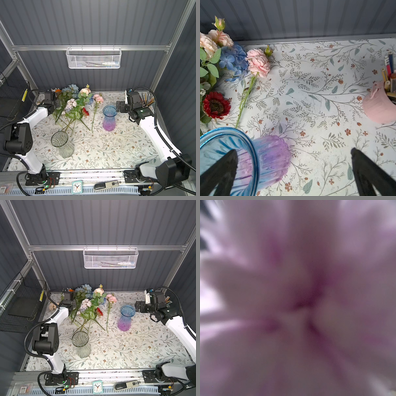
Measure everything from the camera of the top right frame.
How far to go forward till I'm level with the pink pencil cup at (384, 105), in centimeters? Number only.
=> 15.0
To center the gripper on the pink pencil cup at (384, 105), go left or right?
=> right
